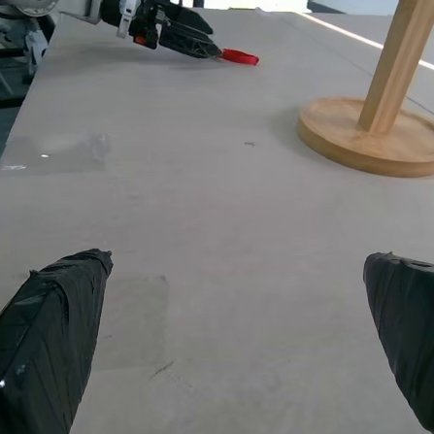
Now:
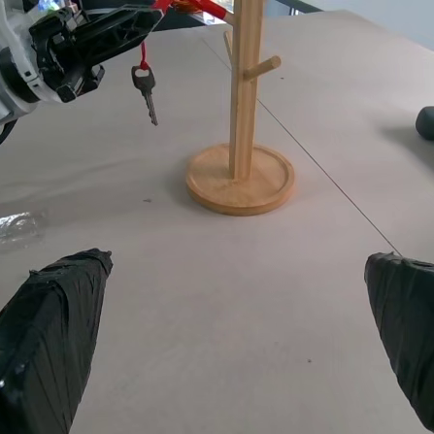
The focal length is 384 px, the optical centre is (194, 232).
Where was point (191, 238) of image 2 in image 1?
[321, 191]
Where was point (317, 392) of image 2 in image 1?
out of view
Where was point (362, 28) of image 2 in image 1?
out of view
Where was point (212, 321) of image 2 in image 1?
hidden
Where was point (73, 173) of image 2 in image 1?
[143, 105]
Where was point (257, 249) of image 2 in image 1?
[425, 215]
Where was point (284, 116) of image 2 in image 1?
hidden
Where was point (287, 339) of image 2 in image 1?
out of view
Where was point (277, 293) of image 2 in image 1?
out of view
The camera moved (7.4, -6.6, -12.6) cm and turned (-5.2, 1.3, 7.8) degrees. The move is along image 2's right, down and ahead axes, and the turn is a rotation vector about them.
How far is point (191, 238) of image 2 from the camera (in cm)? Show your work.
Same point in image 1: (321, 191)
Lens distortion: small
Corrected for the turn = (321, 191) rotated by (5.2, -1.3, -7.8) degrees = (304, 139)
Shift in x = 304 - 191 = 113 px
Pixels from centre = 304 - 194 = 110 px
Depth = (focal length · move right - pixels from centre · move ahead) / shift = (384 · 7.4 - 110 · (-12.6)) / 113 = (2841.6 - (-1386)) / 113 = 4227.6 / 113 = 37.4 cm
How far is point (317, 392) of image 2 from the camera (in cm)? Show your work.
Same point in image 1: out of view, so can't triangulate
Depth ≈ 25.4 cm
